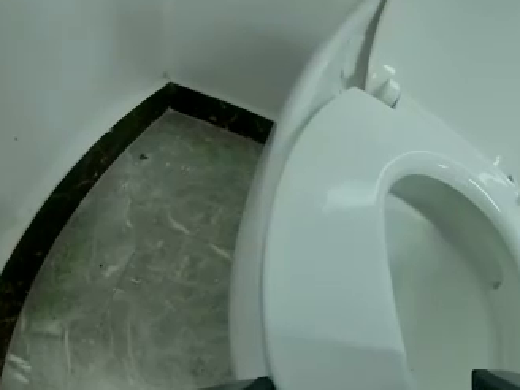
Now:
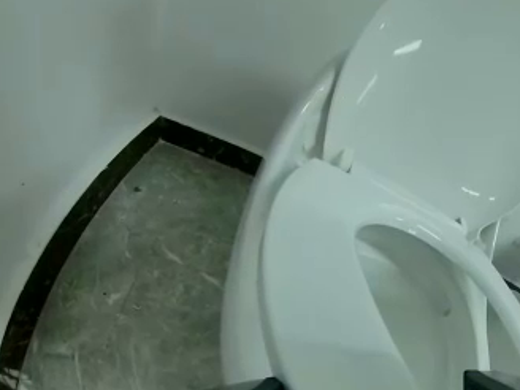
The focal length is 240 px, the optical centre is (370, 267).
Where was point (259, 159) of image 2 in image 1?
[273, 124]
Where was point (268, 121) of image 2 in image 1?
[284, 82]
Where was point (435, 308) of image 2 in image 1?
[481, 280]
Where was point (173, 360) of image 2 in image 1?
[175, 341]
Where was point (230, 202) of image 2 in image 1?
[243, 171]
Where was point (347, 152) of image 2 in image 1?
[393, 84]
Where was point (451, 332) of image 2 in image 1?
[501, 306]
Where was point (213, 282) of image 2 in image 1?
[222, 255]
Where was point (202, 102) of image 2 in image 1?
[215, 65]
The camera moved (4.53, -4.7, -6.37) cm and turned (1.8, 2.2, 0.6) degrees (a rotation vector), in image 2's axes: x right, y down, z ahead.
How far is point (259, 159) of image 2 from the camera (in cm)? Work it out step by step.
Same point in image 1: (273, 124)
Lens distortion: too large to triangulate
Depth ~ 69.6 cm
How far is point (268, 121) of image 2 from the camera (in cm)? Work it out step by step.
Same point in image 1: (284, 82)
Lens distortion: too large to triangulate
Depth ~ 59.3 cm
